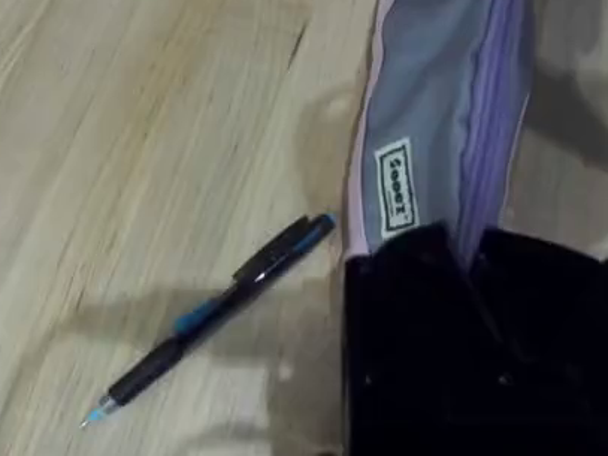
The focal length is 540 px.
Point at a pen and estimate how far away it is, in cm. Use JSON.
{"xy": [295, 241], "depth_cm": 26.7}
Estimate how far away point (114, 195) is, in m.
0.274
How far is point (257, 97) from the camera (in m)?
0.296
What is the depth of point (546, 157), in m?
0.303
